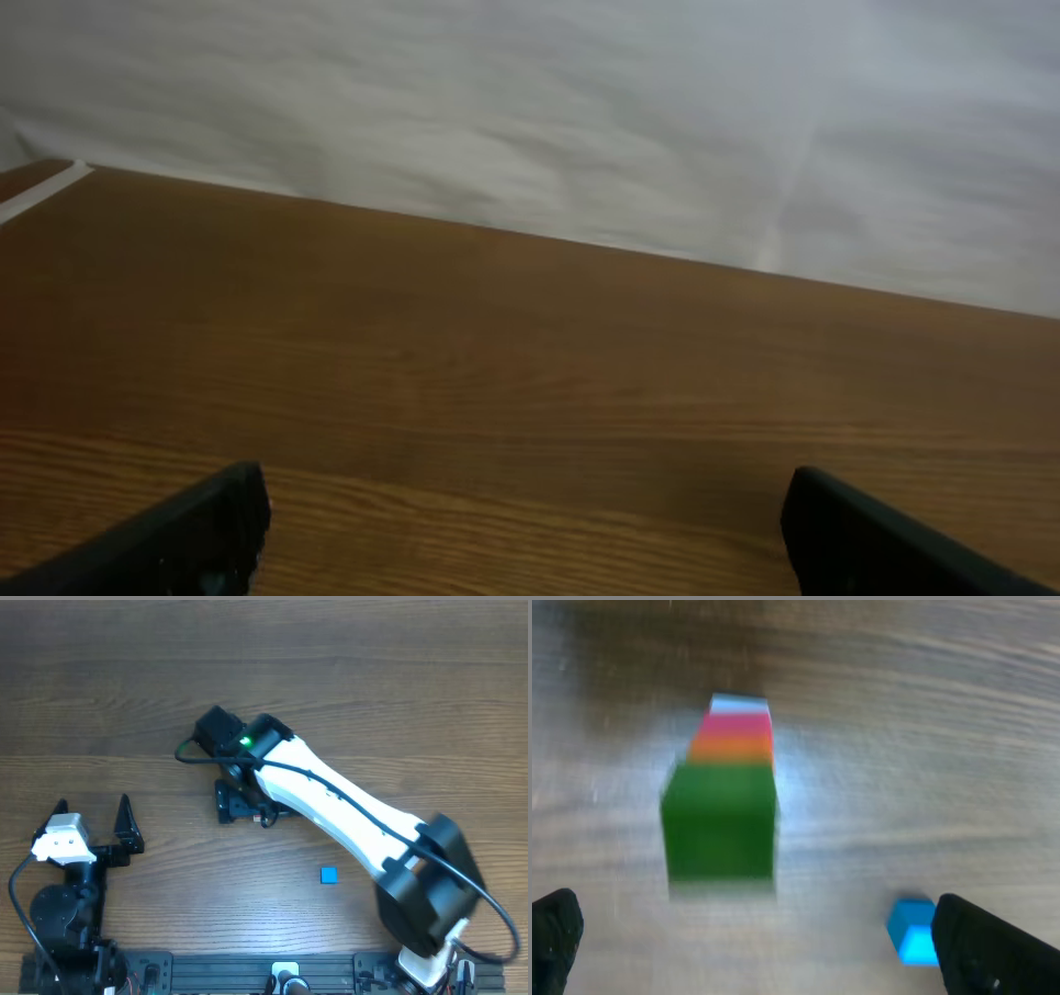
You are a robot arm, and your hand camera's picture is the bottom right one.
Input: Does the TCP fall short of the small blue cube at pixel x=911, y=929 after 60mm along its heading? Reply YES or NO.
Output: YES
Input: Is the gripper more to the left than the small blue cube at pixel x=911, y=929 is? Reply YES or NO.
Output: YES
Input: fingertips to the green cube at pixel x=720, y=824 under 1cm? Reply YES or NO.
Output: NO
